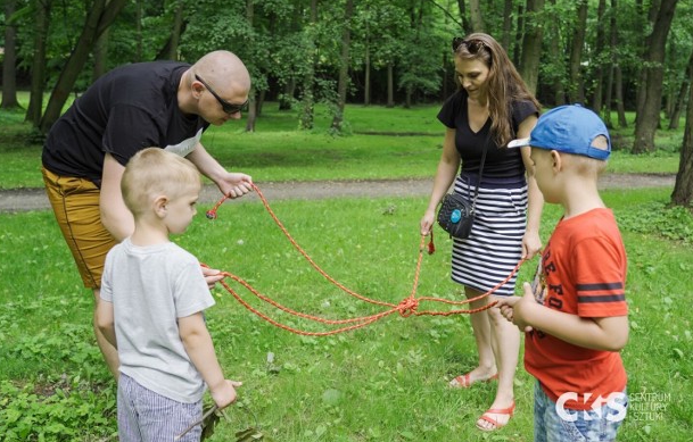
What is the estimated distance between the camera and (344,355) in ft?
14.8

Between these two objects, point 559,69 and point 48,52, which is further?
point 48,52

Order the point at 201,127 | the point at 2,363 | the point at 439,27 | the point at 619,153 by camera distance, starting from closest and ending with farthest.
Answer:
the point at 201,127 → the point at 2,363 → the point at 619,153 → the point at 439,27

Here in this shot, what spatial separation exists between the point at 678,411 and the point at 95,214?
3410 mm

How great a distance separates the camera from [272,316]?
5285 mm

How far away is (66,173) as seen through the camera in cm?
332

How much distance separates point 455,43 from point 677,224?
574 centimetres

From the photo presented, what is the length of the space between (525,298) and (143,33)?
69.5 ft

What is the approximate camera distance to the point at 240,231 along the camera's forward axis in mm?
8112

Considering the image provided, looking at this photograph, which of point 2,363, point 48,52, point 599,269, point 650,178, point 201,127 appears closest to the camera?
point 599,269

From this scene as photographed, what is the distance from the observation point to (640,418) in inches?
144

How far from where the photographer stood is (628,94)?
154 ft

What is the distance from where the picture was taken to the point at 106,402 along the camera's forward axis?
3.71m

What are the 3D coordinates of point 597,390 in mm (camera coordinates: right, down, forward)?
(858, 579, 2201)

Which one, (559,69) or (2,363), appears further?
(559,69)

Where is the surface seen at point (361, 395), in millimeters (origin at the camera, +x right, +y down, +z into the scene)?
(90, 1062, 3921)

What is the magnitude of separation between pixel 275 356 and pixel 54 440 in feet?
4.99

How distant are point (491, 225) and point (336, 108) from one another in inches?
605

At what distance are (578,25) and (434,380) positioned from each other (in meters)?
20.3

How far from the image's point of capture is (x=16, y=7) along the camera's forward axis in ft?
91.0

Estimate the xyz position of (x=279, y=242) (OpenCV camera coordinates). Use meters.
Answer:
(-0.79, 0.25, 7.60)

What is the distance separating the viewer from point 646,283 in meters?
6.08

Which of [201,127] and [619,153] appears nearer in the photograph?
[201,127]
